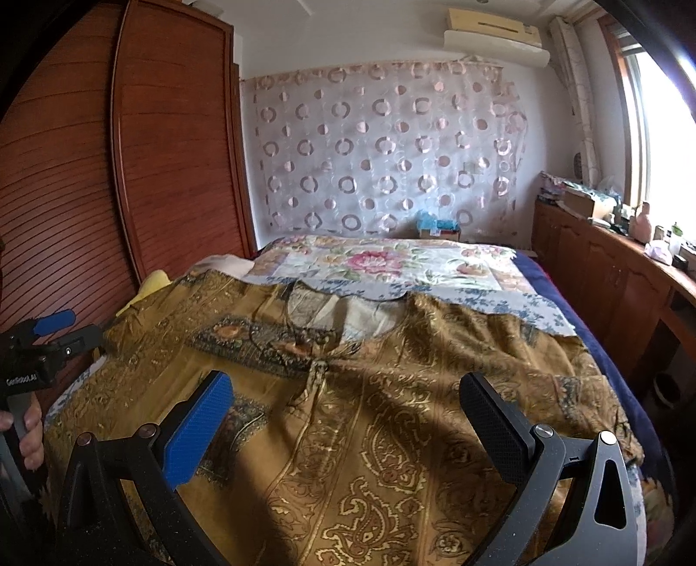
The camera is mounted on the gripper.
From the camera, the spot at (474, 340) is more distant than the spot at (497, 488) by 0.15 m.
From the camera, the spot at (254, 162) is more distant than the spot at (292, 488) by 1.93 m.
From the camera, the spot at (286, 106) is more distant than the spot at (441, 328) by 1.49 m.
